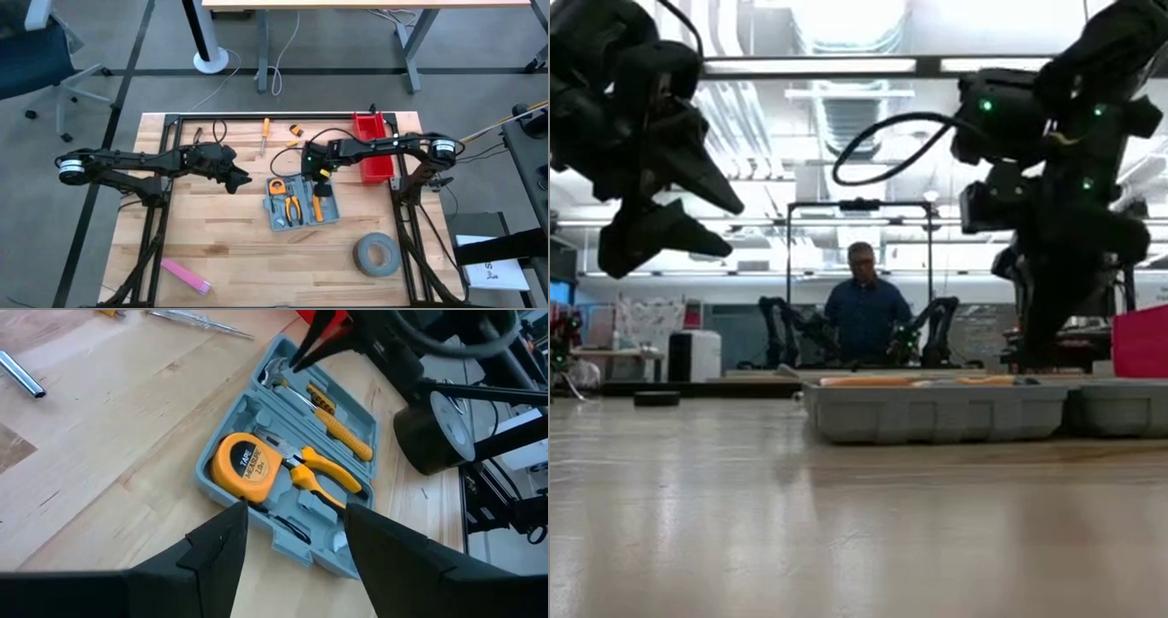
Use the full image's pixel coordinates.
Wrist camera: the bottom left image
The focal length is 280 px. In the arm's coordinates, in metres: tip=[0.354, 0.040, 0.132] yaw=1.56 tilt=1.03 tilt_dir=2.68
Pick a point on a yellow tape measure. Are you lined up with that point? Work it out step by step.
Yellow tape measure: pixel (248, 468)
Where the gripper would land if lowered vertically: (181, 568)
Offset right in the picture ≈ 0.035 m
Offset up in the picture ≈ 0.084 m
Picture right, in the arm's axes = (cos(yaw), sin(yaw)) = (cos(1.56), sin(1.56)) = (0.011, 1.000)
Picture up, in the arm's axes = (-sin(yaw), cos(yaw)) = (-1.000, 0.011)
Move = offset right × picture right + offset up × picture up = 0.035 × (0.011, 1.000) + 0.084 × (-1.000, 0.011) = (-0.084, 0.036) m
Target = tip + move = (0.354, 0.040) + (-0.084, 0.036) = (0.270, 0.076) m
Distance to move = √((-0.084)² + 0.036²) = 0.091 m
Lined up (within 0.02 m)? 0.091 ≥ 0.02, so no
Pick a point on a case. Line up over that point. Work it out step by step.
Case: pixel (295, 534)
Where the gripper would land if lowered vertically: (181, 568)
Offset right in the picture ≈ 0.094 m
Offset up in the picture ≈ 0.037 m
Picture right, in the arm's axes = (cos(yaw), sin(yaw)) = (cos(1.56), sin(1.56)) = (0.011, 1.000)
Picture up, in the arm's axes = (-sin(yaw), cos(yaw)) = (-1.000, 0.011)
Move = offset right × picture right + offset up × picture up = 0.094 × (0.011, 1.000) + 0.037 × (-1.000, 0.011) = (-0.036, 0.094) m
Target = tip + move = (0.354, 0.040) + (-0.036, 0.094) = (0.318, 0.134) m
Distance to move = √((-0.036)² + 0.094²) = 0.101 m
Lined up before moving (within 0.02 m)? 0.101 ≥ 0.02, so no
